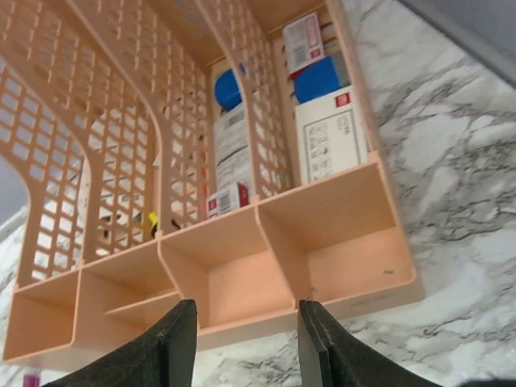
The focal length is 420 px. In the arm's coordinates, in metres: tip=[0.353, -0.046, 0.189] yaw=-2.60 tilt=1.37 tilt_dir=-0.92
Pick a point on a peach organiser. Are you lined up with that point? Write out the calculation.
Peach organiser: pixel (276, 256)
Spot straight below the gripper: (373, 382)
Offset right in the picture ≈ -0.038 m
Offset up in the picture ≈ 0.075 m
Picture right, in the arm's axes = (cos(yaw), sin(yaw)) = (cos(-2.60), sin(-2.60)) = (-0.857, -0.516)
Picture up, in the arm's axes = (-sin(yaw), cos(yaw)) = (0.516, -0.857)
Move = offset right × picture right + offset up × picture up = -0.038 × (-0.857, -0.516) + 0.075 × (0.516, -0.857) = (0.071, -0.045) m
Goal = tip + move = (0.353, -0.046) + (0.071, -0.045) = (0.424, -0.091) m
Length of the move = √(0.071² + (-0.045)²) = 0.084 m
Lined up (within 0.02 m)? 0.084 ≥ 0.02, so no
